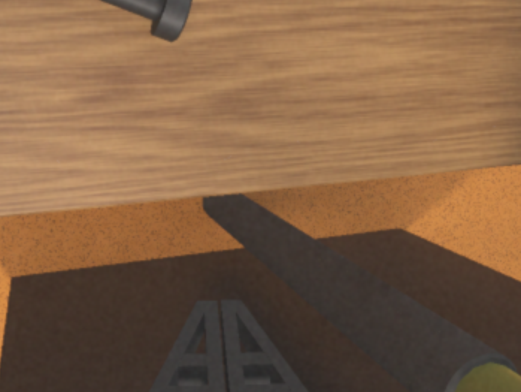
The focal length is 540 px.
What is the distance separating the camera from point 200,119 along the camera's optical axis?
16.49 inches

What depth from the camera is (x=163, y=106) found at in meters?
0.405

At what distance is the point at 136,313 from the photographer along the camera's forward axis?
1.010 metres

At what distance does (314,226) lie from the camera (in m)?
1.450

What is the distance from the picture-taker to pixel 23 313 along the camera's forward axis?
3.273ft

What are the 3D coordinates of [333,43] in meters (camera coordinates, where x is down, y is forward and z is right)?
(-0.121, 0.447, 0.056)

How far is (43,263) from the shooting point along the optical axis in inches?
47.17

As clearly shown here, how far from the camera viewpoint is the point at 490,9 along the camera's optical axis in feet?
1.627

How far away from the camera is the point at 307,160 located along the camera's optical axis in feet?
1.515

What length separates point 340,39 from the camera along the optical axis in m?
0.449
